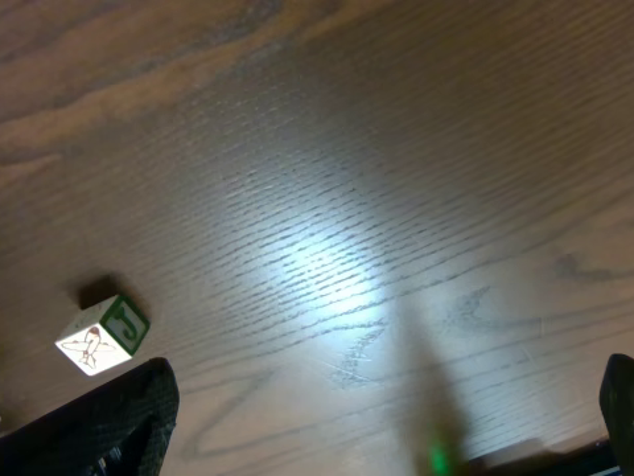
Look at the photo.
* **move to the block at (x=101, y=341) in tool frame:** left by 15.9 cm, down by 8.3 cm, forward by 12.1 cm
